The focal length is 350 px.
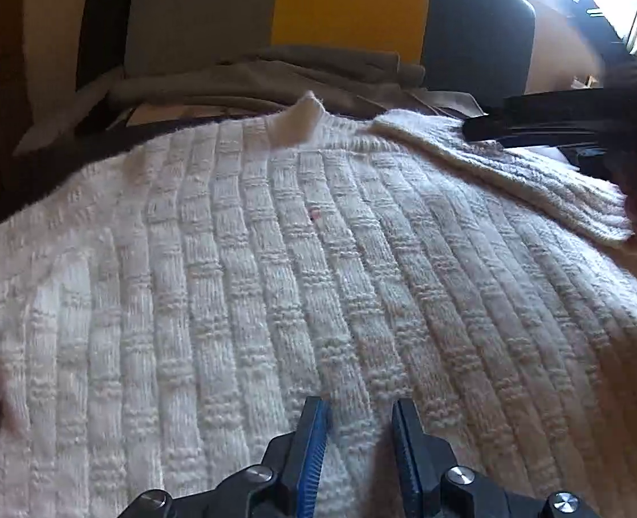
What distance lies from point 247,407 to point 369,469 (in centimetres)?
4.9

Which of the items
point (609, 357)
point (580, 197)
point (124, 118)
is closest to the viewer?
point (609, 357)

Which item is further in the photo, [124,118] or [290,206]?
[124,118]

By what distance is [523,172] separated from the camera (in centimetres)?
25.8

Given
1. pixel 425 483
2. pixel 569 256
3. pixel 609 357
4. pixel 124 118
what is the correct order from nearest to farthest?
1. pixel 425 483
2. pixel 609 357
3. pixel 569 256
4. pixel 124 118

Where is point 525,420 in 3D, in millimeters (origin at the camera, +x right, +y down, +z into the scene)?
(85, 65, 115)

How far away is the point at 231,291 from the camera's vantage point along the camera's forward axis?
16.0 centimetres

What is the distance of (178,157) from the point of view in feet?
0.811

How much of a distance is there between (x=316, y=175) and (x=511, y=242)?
0.139m

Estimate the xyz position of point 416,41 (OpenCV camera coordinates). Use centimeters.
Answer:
(23.3, -58.9, 77.8)

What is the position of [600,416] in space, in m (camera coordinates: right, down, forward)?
(0.133, 0.070, 0.113)

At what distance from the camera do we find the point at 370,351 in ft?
0.457

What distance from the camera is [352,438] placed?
11.2 cm

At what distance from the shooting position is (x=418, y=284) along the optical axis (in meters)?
0.168

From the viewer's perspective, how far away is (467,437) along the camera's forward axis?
112 mm

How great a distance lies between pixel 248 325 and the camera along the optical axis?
0.147m

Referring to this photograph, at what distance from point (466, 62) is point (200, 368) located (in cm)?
101.3

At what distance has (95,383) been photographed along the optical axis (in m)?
0.118

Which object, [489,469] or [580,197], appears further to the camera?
[580,197]

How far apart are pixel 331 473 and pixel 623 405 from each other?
0.500ft

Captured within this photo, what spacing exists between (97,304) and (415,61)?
3.031 ft

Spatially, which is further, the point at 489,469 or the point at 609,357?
the point at 609,357

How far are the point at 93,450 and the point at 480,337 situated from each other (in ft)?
0.563
